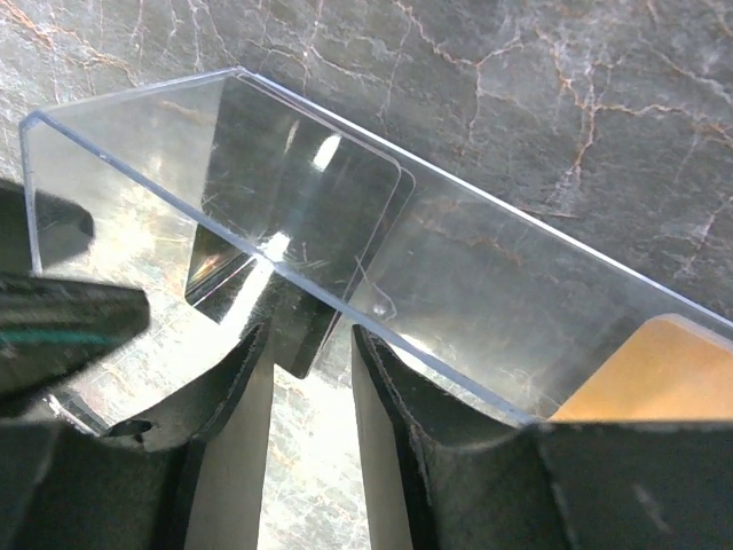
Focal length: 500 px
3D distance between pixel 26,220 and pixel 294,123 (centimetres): 7
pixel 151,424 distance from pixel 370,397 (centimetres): 4
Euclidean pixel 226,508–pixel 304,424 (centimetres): 13
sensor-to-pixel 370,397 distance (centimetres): 10
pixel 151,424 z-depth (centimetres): 7
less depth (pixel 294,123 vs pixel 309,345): pixel 294,123
